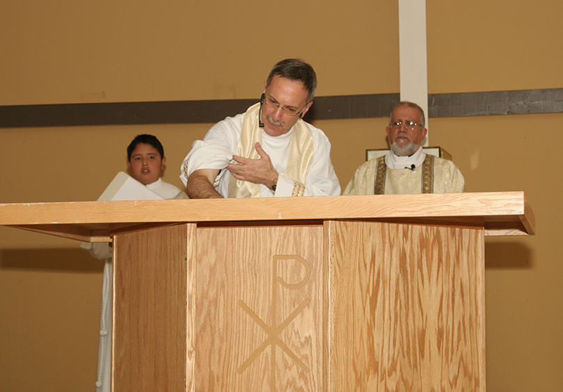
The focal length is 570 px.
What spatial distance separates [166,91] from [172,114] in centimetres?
28

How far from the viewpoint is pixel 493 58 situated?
530 cm

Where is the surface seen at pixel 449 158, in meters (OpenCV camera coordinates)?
(1.48, -0.33, 5.06)

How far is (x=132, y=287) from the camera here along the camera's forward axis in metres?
1.77

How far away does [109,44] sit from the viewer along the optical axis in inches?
232

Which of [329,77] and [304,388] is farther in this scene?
[329,77]

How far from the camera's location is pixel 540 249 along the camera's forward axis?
5.11 meters

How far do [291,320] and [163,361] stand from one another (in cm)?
38

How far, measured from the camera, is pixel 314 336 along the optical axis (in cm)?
151

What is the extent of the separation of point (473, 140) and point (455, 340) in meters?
4.02

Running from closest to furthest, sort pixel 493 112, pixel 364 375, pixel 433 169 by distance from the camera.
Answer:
1. pixel 364 375
2. pixel 433 169
3. pixel 493 112

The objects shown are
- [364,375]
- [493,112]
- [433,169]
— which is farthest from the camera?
[493,112]

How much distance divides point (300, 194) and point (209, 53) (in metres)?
3.52

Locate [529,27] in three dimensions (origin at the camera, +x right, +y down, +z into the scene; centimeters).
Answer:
(228, -155, 526)

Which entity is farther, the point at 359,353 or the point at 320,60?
the point at 320,60

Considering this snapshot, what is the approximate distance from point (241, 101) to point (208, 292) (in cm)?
420

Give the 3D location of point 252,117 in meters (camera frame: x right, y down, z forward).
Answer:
(-0.14, -0.40, 2.91)

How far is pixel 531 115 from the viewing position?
5223 mm

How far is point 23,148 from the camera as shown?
235 inches

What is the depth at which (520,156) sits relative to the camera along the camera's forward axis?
5223 millimetres

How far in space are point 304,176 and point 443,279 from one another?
4.66 ft

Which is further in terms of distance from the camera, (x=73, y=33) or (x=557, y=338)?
(x=73, y=33)

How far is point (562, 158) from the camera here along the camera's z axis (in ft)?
17.0
